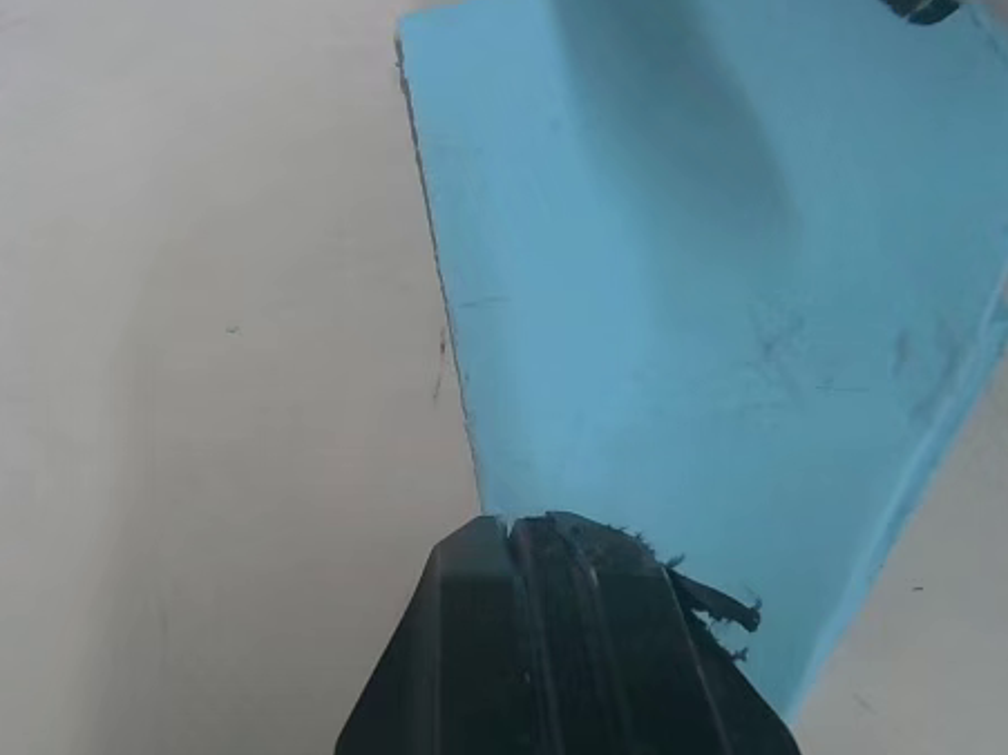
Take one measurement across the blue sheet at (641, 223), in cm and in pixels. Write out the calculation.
True size ≈ 9.0 cm
Edge pixels: (410, 93), (968, 408)
Size in the image = √((968 − 410)² + (408 − 93)²) = 641 px
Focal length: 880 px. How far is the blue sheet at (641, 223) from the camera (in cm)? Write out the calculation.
Depth = focal length × true size ÷ size in the image = 880 × 9.0 ÷ 641 = 12.4 cm
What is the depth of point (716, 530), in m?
0.095
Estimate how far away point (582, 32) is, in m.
0.135
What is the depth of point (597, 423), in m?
0.104
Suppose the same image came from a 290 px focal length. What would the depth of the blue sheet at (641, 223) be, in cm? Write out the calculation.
Depth = focal length × true size ÷ size in the image = 290 × 9.0 ÷ 641 = 4.1 cm
